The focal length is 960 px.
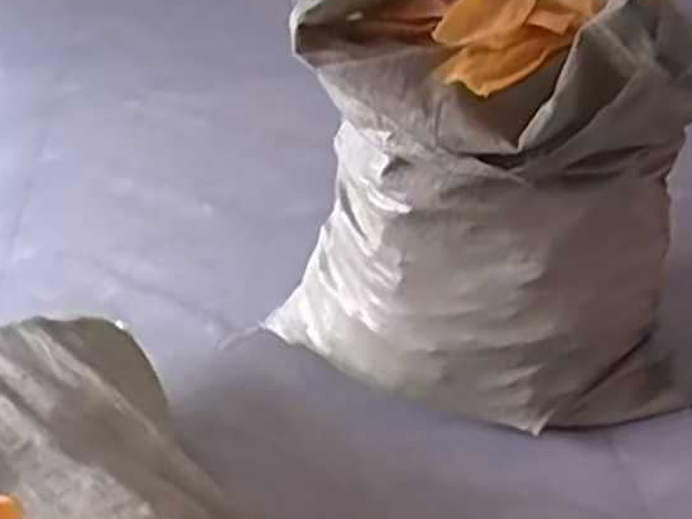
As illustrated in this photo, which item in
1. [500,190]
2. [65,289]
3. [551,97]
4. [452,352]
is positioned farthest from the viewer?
[65,289]

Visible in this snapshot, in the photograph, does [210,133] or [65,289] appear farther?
[210,133]

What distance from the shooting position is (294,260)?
1.55m

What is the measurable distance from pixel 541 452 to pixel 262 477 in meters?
0.34

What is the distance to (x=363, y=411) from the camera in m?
1.26

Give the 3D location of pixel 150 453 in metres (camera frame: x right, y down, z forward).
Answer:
(-0.188, 0.190, 0.951)

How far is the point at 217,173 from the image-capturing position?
1.82 meters

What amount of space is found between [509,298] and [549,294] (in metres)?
0.05

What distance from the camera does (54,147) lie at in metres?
2.15

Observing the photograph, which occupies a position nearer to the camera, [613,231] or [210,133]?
[613,231]

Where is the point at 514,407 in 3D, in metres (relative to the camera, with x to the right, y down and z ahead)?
(0.198, 0.173, 1.102)

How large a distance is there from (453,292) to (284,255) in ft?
1.94

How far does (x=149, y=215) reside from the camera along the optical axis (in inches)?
70.55

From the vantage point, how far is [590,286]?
105.9cm

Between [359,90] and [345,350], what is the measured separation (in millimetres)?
387

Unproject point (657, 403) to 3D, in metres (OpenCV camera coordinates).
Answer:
(0.381, 0.176, 1.135)

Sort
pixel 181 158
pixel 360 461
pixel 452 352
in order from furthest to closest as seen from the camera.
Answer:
1. pixel 181 158
2. pixel 360 461
3. pixel 452 352

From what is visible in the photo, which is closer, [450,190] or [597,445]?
[450,190]

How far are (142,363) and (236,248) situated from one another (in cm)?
45.7

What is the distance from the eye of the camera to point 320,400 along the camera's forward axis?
1.29 meters

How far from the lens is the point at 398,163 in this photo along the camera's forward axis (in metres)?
1.00

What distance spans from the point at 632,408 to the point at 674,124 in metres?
0.34

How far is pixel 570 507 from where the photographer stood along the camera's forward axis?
3.457 feet
